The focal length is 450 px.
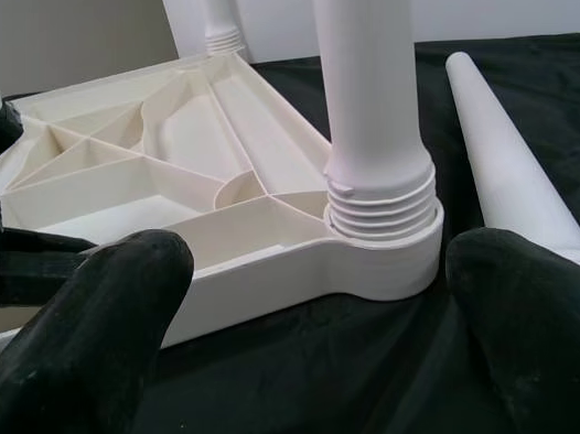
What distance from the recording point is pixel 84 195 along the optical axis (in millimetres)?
302

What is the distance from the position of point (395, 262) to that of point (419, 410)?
0.06m

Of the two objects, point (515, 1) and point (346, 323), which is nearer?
point (346, 323)

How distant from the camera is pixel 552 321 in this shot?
0.07m

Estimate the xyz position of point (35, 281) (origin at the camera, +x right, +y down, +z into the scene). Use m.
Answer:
(-0.100, 0.025, 0.175)

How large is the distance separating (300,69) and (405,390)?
16.87 inches

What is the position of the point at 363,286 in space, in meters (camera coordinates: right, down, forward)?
(0.033, 0.032, 0.203)

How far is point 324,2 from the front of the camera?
0.512ft

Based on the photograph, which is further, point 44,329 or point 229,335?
point 229,335

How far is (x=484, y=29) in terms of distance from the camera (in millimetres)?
473

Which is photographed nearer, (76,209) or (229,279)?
(229,279)

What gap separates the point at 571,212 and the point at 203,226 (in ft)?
0.61

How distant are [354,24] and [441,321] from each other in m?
0.12

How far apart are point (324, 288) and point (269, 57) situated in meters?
0.44

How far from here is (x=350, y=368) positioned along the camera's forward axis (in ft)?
0.59

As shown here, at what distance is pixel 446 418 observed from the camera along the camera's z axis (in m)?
0.15

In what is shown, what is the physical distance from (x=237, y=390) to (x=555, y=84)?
0.36m

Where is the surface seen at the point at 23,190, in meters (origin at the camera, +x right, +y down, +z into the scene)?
(-0.176, -0.018, 0.291)

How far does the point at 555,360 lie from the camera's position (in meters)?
0.07

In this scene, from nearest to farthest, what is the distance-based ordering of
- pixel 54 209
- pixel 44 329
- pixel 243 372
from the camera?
1. pixel 44 329
2. pixel 243 372
3. pixel 54 209

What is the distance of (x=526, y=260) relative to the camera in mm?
79

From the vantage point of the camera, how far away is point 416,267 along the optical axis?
0.20m

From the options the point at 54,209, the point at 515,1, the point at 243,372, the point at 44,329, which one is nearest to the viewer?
the point at 44,329
